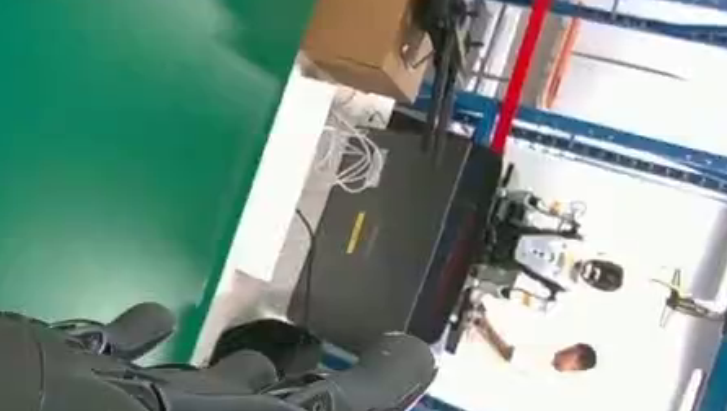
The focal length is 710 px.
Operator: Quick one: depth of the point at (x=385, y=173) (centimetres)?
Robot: It's 112.0 centimetres away.
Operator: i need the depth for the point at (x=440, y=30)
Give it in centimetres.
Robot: 86.0 centimetres or so.
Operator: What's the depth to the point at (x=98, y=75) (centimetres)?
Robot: Depth: 52.2 centimetres.
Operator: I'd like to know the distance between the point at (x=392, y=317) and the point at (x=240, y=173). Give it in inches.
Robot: ~13.7 inches
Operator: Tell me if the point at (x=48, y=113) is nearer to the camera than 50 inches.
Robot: yes
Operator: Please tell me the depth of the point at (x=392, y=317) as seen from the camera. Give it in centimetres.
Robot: Roughly 104.9 centimetres from the viewpoint.
